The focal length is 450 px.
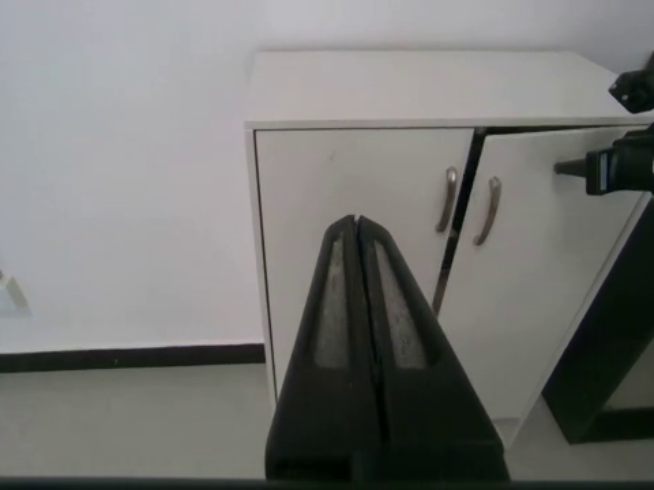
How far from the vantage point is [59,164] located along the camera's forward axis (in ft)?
2.599

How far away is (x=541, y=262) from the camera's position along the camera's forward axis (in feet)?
2.166

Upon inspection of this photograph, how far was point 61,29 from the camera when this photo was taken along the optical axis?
0.664m

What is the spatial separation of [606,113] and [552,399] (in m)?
0.802

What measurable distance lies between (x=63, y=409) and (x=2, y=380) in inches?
7.64

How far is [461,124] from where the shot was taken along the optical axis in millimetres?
502

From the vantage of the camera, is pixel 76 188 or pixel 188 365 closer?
pixel 76 188

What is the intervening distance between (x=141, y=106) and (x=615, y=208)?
2.425ft

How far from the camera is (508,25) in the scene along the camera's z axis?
72.9cm

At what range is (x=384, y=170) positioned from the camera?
0.529 meters

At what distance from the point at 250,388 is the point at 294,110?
824 millimetres

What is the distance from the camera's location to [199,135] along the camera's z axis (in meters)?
0.787

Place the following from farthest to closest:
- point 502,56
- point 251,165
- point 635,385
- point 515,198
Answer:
point 635,385 > point 502,56 > point 515,198 > point 251,165

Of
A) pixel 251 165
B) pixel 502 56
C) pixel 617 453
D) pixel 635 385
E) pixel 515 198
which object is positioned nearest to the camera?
pixel 251 165

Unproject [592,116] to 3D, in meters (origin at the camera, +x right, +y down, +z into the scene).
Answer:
(0.303, -0.147, 0.515)

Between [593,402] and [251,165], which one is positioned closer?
[251,165]

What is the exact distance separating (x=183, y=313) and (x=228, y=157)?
1.426 feet

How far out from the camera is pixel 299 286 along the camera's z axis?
625mm

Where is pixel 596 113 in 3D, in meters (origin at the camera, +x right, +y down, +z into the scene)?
(0.311, -0.152, 0.522)

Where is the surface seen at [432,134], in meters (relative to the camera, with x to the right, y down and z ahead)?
(0.119, -0.125, 0.507)

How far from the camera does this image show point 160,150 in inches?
31.40

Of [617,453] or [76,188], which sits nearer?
[76,188]

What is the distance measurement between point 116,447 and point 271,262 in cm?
73.3
